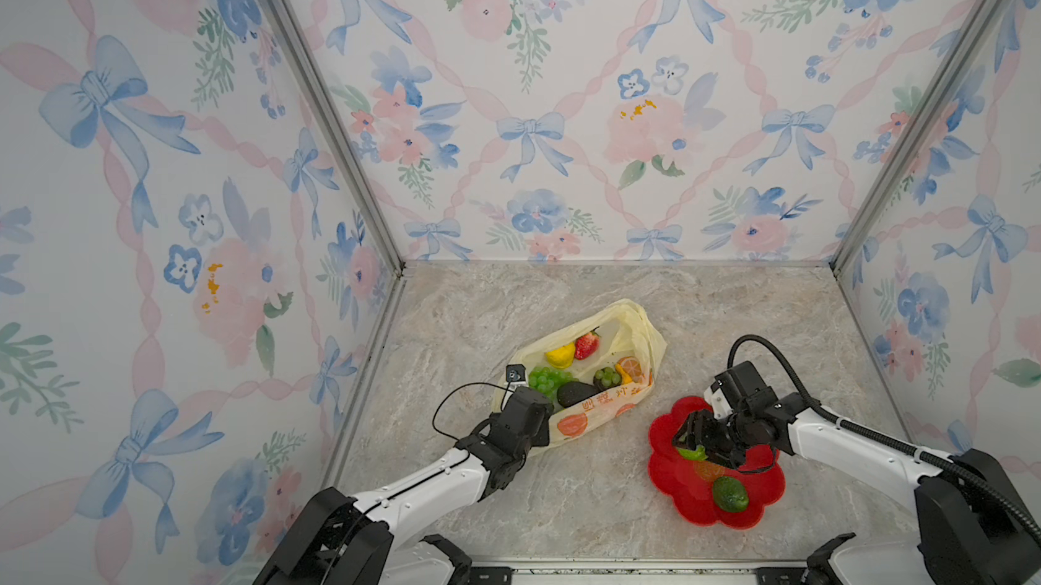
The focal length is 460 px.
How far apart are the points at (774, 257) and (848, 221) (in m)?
0.194
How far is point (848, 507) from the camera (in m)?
0.840
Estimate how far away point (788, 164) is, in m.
1.040
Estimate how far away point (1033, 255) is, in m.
0.746
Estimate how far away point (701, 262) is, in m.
1.255
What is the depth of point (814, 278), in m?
1.198
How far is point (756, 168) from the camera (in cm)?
105.2
